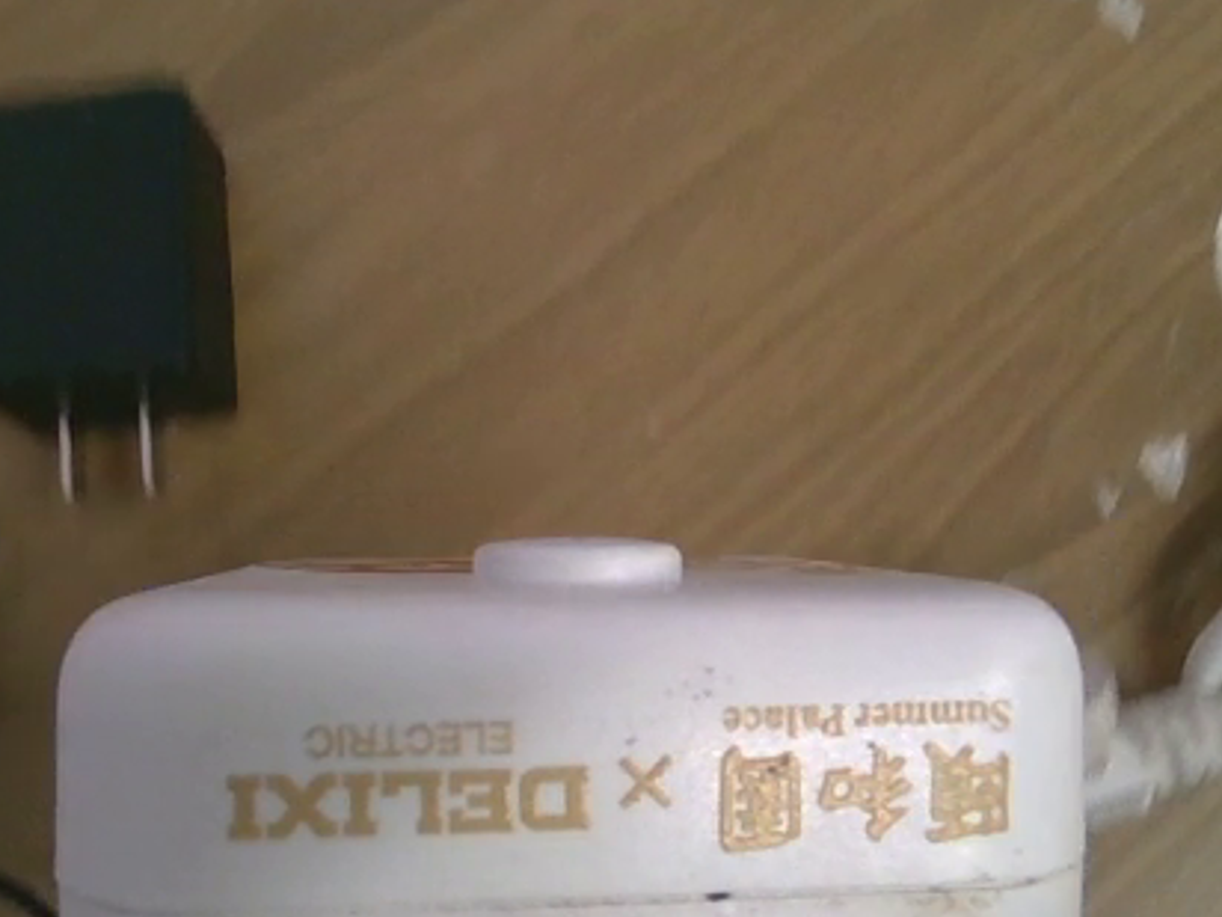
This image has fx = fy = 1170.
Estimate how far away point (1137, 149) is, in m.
0.199
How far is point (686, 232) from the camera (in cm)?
19.9
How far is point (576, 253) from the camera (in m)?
0.199
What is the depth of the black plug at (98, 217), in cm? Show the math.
Actual size ≈ 5.1 cm
Edge pixels: (93, 92), (107, 424)
Apparent size = √((107 − 93)² + (424 − 92)²) = 332 px
Depth = focal length × actual size ÷ apparent size = 1170 × 5.1 ÷ 332 = 18.0 cm
